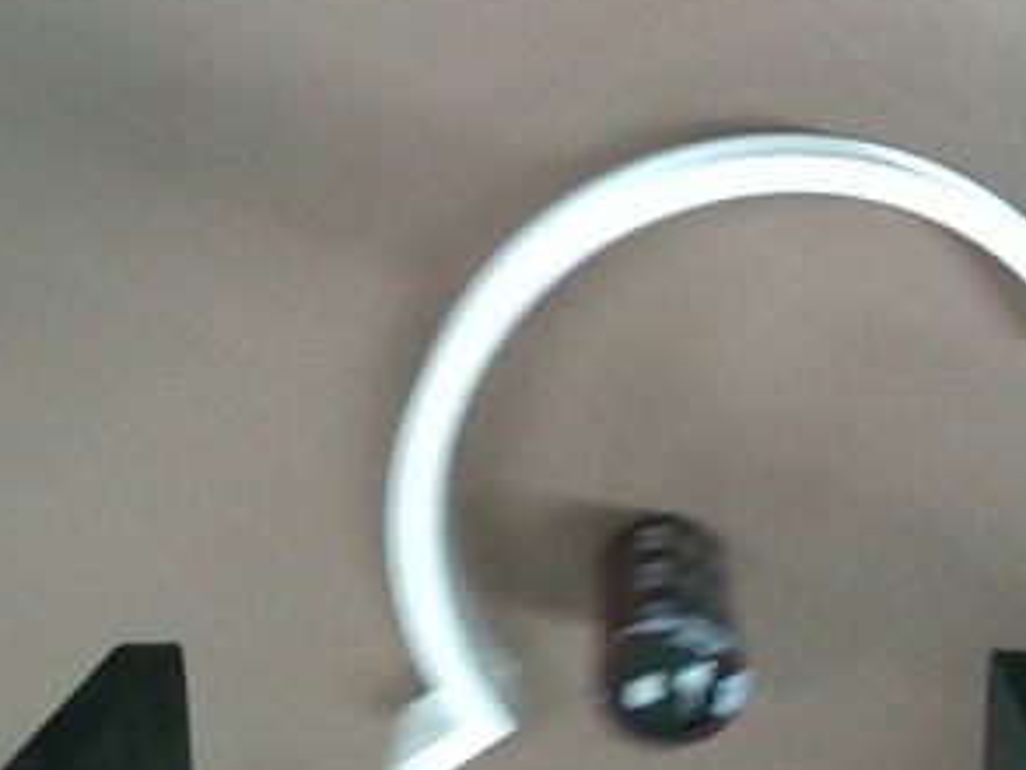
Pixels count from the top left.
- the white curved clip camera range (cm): 26.6
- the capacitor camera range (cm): 26.5
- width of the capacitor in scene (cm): 2.7
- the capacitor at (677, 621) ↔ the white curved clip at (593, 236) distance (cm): 7.7
